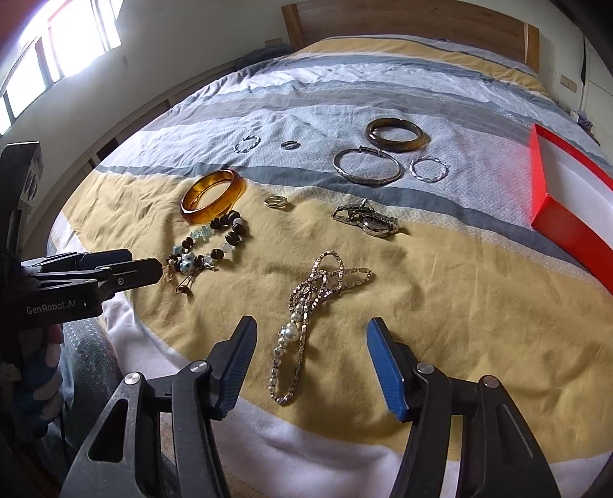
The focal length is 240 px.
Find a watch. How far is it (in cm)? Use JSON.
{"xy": [366, 220], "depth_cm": 17.5}
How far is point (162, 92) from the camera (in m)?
1.02
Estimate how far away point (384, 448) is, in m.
0.09
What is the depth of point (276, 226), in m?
0.18
